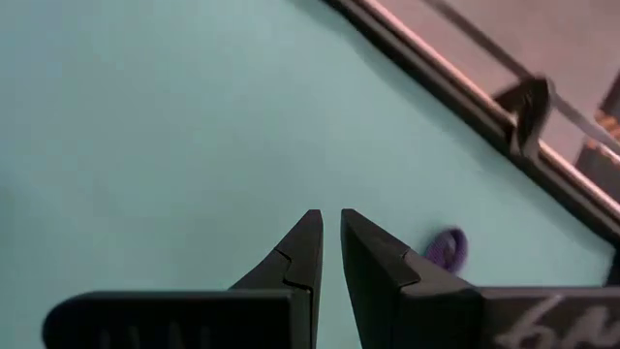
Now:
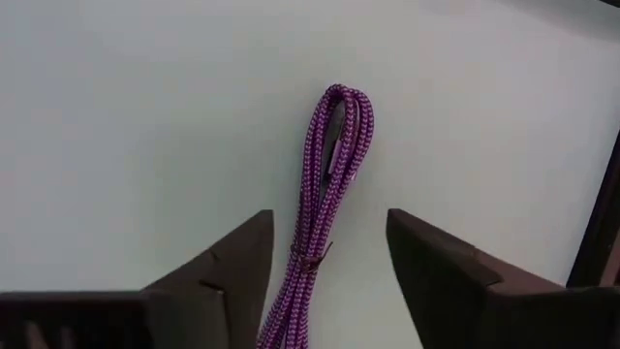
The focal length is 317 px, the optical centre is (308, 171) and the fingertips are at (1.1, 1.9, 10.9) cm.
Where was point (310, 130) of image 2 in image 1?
[437, 244]
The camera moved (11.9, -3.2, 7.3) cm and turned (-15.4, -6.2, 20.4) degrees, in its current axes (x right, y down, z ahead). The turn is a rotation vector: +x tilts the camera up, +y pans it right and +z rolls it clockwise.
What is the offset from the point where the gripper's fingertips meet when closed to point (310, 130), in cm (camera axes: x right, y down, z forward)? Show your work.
Match in image 1: (437, 244)
Lens distortion: small
With the camera's turn undone = (437, 244) rotated by (15.4, 6.2, -20.4) degrees = (481, 103)
Disparity in x = 481 - 310 = 171 px
Pixels from centre = 481 - 308 = 173 px
Depth = (focal length * move right - pixels from centre * move ahead) / disparity = (317 * 11.9 - 173 * 7.3) / 171 = (3772.3 - 1262.9) / 171 = 2509.4 / 171 = 14.7 cm
Right of the camera = (x - centre x) * depth / focal length = (310 - 308) * 14.7 / 317 = 0.1 cm
Down from the camera = (y - centre y) * depth / focal length = (130 - 171) * 14.7 / 317 = -1.9 cm
Offset = (right, down, depth) - fingertips = (0.1, -1.9, 14.7) - (1.1, 1.9, 10.9) = (-1.0, -3.8, 3.8) cm
Between the fingers? no
